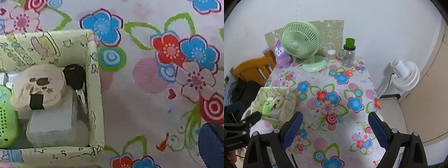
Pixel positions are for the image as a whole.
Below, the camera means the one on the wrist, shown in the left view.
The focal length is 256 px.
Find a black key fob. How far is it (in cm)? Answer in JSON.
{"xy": [74, 77], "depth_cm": 34.7}
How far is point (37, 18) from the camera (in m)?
0.454
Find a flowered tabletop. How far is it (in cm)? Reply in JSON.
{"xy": [177, 111], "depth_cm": 35.5}
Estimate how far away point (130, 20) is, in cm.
45.0
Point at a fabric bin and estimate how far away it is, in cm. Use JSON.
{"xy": [94, 86], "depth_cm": 28.1}
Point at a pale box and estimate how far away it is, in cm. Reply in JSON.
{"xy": [50, 126], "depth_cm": 27.5}
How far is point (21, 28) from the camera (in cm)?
44.7
